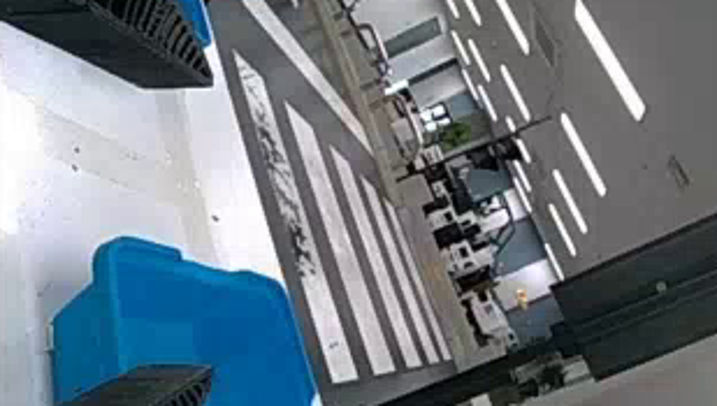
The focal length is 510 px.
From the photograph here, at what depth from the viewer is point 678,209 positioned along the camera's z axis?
4.282m

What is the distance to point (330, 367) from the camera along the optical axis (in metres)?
2.694

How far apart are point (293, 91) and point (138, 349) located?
4.327m

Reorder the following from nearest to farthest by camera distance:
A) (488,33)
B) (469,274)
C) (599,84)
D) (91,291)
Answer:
(91,291)
(599,84)
(488,33)
(469,274)

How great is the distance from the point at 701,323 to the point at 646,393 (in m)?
0.701

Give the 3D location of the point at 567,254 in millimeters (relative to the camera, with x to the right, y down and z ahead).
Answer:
(3339, 818, 7794)

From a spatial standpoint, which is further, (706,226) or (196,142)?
(706,226)

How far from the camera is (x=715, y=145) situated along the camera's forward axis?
10.793 feet

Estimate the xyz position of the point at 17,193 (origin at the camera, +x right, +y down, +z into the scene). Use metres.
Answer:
(-0.241, -0.006, 0.373)

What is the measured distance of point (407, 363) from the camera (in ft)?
13.841

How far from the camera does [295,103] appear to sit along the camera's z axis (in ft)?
14.558

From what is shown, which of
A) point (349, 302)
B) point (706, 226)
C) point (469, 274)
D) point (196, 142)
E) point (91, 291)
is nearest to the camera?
point (91, 291)

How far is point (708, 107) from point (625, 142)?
5.850ft

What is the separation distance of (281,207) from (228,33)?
1.375 meters

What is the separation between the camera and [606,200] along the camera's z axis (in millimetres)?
6312

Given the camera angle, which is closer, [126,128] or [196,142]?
[126,128]

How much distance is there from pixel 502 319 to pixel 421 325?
3.965m

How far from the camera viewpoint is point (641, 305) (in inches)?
57.64

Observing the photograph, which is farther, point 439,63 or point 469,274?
point 469,274

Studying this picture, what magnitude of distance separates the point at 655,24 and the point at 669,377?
2584mm

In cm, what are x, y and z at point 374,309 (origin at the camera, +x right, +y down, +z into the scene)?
(13.4, 85.1, 397.8)

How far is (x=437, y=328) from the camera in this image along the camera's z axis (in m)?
6.357

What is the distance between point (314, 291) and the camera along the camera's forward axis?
115.77 inches
